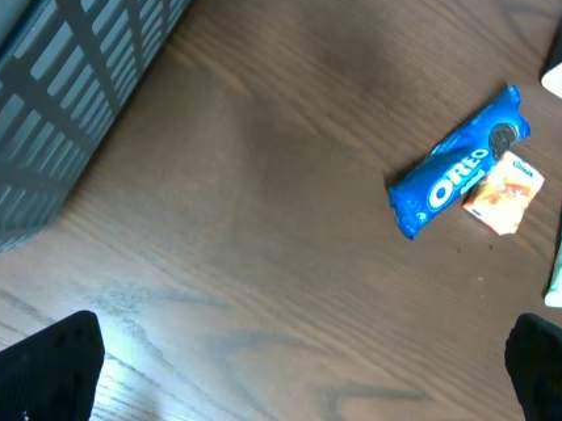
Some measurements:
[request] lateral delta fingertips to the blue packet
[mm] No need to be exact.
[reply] 154 right
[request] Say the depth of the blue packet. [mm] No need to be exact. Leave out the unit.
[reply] 411
